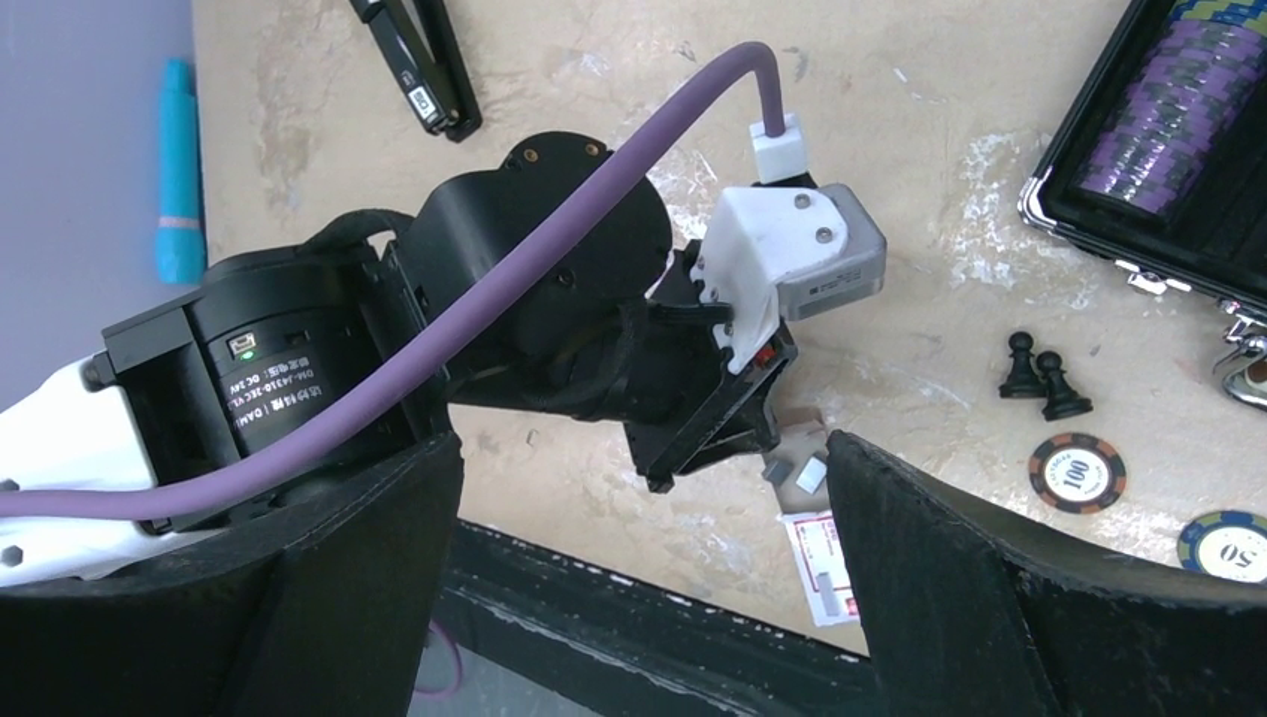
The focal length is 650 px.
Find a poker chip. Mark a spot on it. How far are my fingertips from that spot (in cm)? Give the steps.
Where the fingertips would meet: pixel (637, 482), depth ≈ 14.8 cm
Poker chip: pixel (1075, 462), depth ≈ 31.2 cm
Forward = object depth - fingertip depth = 31.2 - 14.8 = 16.4 cm
Right of the fingertips ≈ 21.1 cm
Down from the fingertips ≈ 2.0 cm
Straight-line distance = √(forward² + right² + down²) = √(16.4² + 21.1² + 2.0²) = 26.8 cm
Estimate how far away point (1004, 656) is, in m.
0.075
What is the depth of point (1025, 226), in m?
0.312
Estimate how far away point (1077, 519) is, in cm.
31.7
